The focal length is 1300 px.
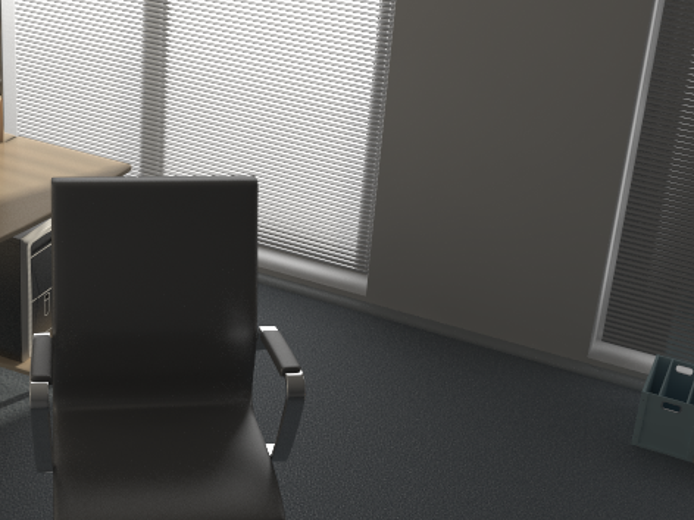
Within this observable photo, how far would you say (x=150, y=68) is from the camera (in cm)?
473

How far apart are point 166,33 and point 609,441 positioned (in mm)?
2078

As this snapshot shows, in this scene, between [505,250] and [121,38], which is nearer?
[505,250]

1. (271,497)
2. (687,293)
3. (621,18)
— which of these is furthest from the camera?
(687,293)

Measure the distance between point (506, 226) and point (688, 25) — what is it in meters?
0.89

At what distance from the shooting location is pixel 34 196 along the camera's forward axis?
3627mm

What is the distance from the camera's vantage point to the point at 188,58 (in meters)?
4.67

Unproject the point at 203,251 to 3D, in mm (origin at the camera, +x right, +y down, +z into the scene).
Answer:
(-339, -19, 3073)

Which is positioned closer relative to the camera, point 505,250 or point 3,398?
point 3,398

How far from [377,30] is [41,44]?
1.33m

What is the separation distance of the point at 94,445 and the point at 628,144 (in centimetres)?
203

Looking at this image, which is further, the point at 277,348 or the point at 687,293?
the point at 687,293

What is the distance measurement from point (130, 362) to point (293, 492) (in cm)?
85

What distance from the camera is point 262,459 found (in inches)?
117

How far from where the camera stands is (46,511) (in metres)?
3.57

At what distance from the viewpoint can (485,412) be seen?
4196mm

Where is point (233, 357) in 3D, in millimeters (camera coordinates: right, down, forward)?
(-275, 234, 3155)

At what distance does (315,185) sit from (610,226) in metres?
1.06

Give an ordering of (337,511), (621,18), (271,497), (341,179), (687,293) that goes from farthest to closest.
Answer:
(341,179), (687,293), (621,18), (337,511), (271,497)

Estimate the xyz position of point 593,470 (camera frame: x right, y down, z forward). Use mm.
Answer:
(729, 623, 3972)

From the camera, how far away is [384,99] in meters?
4.41

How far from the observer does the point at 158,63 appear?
15.5ft

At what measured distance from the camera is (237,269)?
3.10 meters
